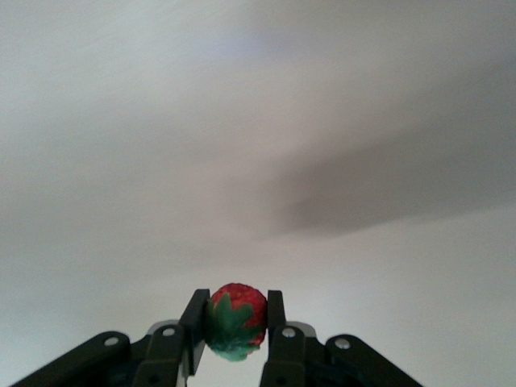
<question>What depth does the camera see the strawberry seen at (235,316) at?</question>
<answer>12.9 cm.</answer>
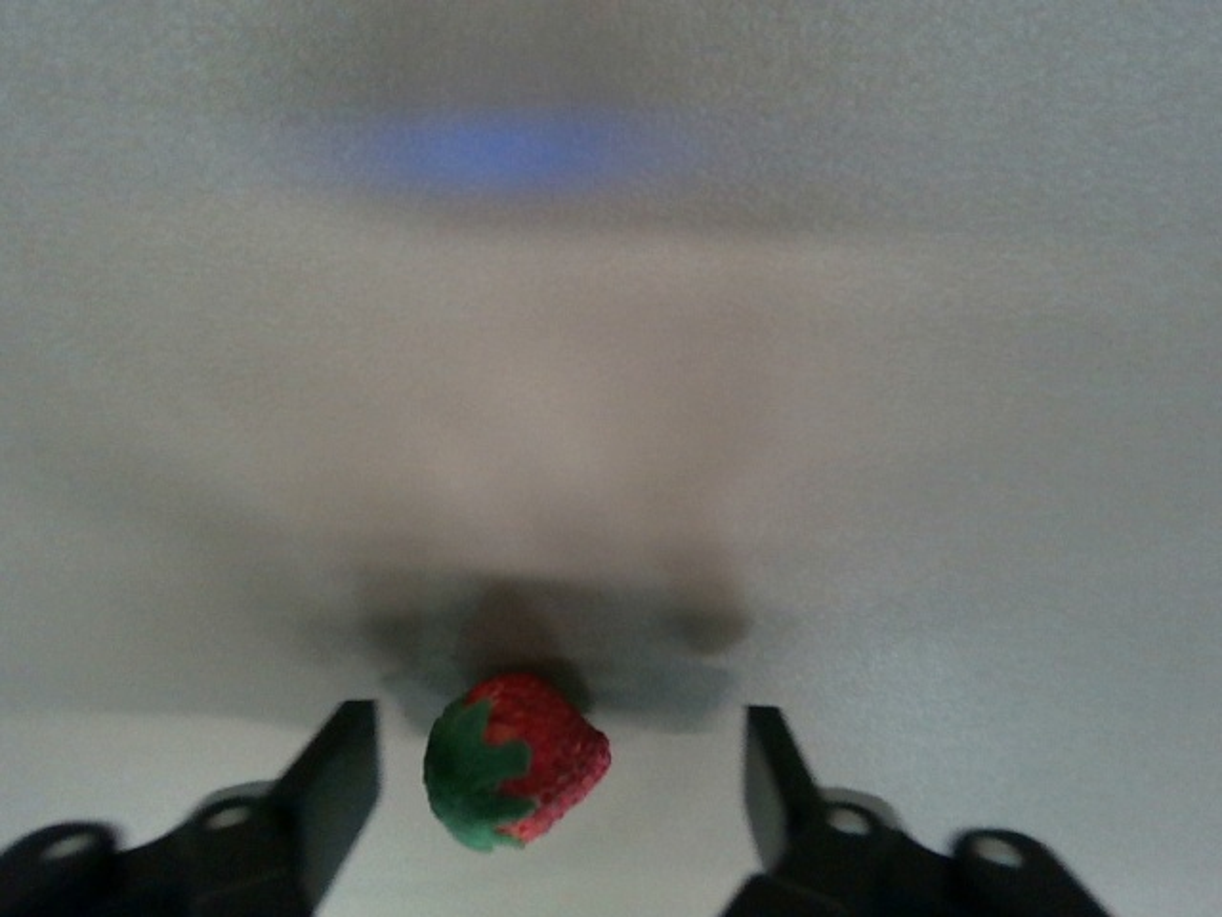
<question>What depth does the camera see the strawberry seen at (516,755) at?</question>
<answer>13.3 cm.</answer>
